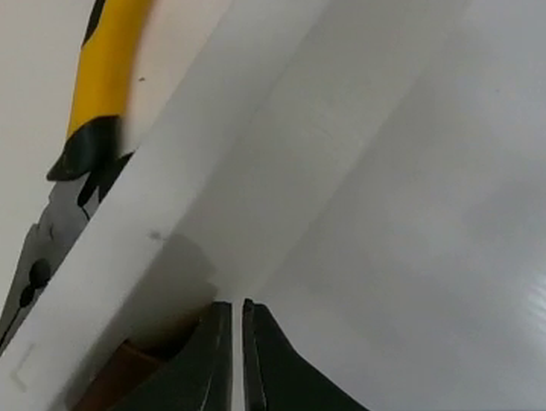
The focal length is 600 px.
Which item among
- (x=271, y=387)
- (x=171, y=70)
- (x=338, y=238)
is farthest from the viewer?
(x=338, y=238)

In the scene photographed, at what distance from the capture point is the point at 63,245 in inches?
6.00

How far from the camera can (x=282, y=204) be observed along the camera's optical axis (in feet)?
0.428

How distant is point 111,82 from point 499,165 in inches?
7.62

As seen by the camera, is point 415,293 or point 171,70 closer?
point 171,70

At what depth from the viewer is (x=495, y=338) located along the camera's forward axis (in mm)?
277

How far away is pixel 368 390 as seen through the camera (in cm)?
29.6

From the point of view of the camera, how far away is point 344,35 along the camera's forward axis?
0.106m

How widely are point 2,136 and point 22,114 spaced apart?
0.011 meters

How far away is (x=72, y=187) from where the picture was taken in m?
0.156

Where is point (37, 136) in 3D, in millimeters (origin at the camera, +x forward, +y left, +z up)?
(184, 73, 21)

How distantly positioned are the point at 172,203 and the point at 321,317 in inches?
8.76

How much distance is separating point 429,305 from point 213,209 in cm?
20.9

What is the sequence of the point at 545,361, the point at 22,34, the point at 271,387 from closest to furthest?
the point at 271,387
the point at 22,34
the point at 545,361

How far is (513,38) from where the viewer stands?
0.283 m

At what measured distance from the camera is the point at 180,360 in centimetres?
10.1

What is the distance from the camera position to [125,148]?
0.155 m

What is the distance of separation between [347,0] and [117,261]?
0.187 feet

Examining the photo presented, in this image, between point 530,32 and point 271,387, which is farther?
point 530,32

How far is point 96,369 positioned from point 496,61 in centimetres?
24.5

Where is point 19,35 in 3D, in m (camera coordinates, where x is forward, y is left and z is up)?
(0.188, 0.081, 0.054)

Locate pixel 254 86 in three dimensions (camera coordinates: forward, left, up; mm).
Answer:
(95, 3, 19)

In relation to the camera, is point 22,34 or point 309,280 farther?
point 309,280
